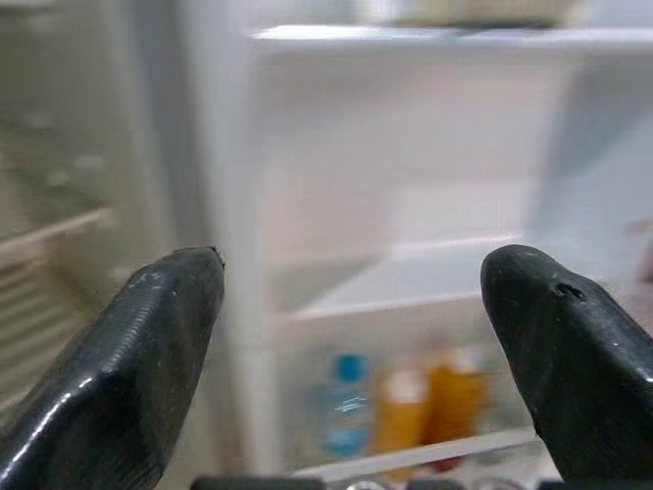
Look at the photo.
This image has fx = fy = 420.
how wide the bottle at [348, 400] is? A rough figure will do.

roughly 0.05 metres

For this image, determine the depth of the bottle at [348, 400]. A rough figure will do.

roughly 0.45 metres

